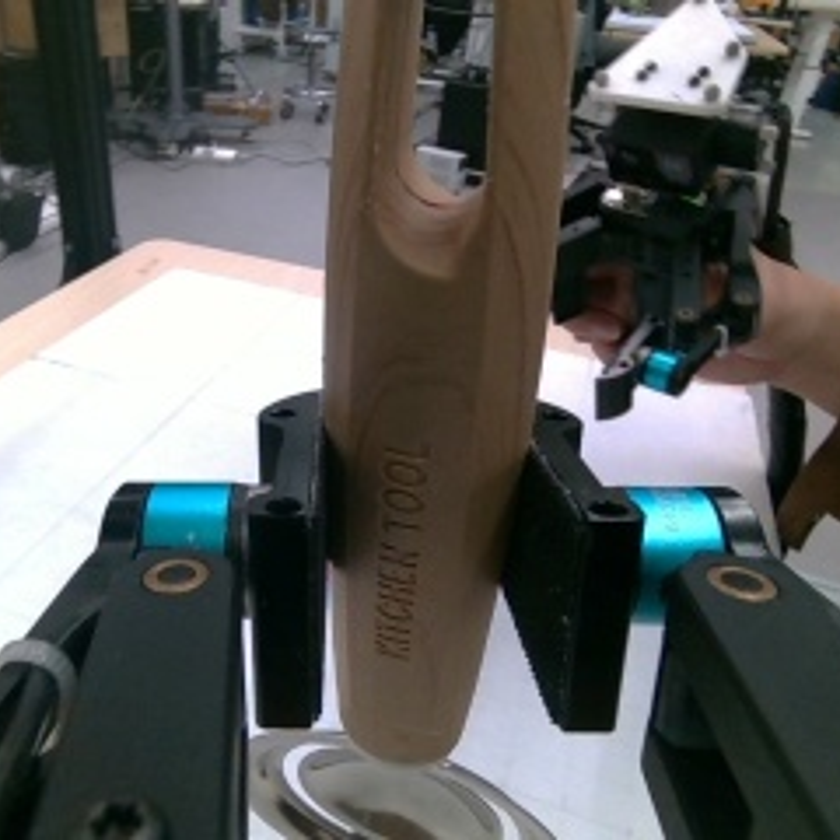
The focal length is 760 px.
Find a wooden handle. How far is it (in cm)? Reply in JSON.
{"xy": [439, 257], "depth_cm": 7.8}
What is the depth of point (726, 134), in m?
0.293
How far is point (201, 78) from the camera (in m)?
3.750
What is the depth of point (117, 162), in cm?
316.5
